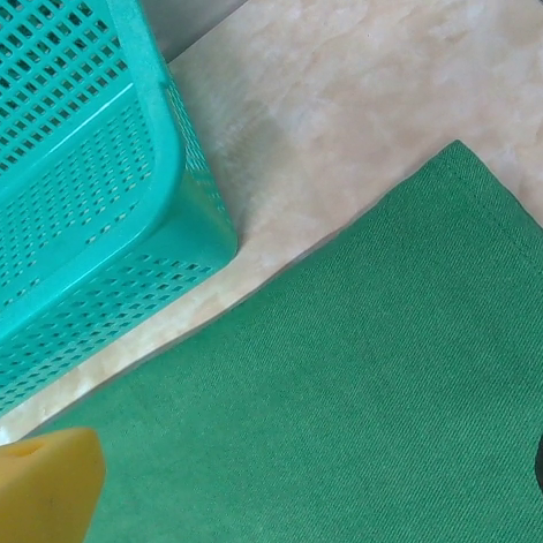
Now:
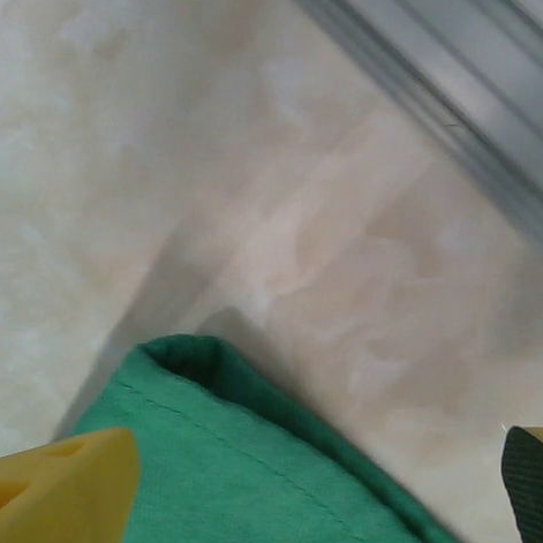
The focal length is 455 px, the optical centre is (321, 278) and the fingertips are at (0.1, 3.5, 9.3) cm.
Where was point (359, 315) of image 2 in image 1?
out of view
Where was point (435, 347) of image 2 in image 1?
out of view
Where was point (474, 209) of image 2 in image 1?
out of view
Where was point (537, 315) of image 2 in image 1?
out of view
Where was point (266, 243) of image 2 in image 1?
[520, 128]
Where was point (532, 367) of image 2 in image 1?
out of view
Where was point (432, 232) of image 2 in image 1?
out of view
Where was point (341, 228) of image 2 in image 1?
out of view
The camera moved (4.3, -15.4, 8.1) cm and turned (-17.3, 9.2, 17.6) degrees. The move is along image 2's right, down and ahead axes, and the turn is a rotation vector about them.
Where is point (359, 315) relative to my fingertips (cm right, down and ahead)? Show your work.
Match in image 1: out of view, so can't triangulate
Estimated depth ≈ 11.9 cm
Right of the camera = (x - centre x) × depth / focal length = (359 - 321) × 11.9 / 455 = 1.0 cm
Down from the camera = (y - centre y) × depth / focal length = (315 - 278) × 11.9 / 455 = 1.0 cm
Offset = (right, down, depth) - fingertips = (1.0, 1.0, 11.9) - (0.1, 3.5, 9.3) = (0.9, -2.5, 2.6) cm
Between the fingers? no
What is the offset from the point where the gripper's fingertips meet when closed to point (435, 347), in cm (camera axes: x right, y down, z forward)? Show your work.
Match in image 1: out of view, so can't triangulate
Estimated depth ≈ 11.5 cm
Right of the camera = (x - centre x) × depth / focal length = (435 - 321) × 11.5 / 455 = 2.9 cm
Down from the camera = (y - centre y) × depth / focal length = (347 - 278) × 11.5 / 455 = 1.7 cm
Offset = (right, down, depth) - fingertips = (2.9, 1.7, 11.5) - (0.1, 3.5, 9.3) = (2.8, -1.8, 2.2) cm
Between the fingers? no
